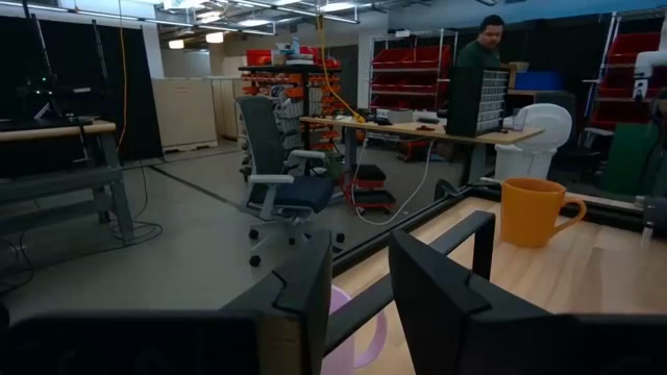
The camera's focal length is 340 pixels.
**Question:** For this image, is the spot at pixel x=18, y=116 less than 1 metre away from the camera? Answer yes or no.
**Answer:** no

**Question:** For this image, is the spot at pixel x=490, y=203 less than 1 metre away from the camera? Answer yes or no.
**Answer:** yes

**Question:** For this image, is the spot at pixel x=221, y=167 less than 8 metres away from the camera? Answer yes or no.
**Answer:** yes

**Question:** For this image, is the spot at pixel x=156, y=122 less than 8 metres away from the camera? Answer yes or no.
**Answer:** yes

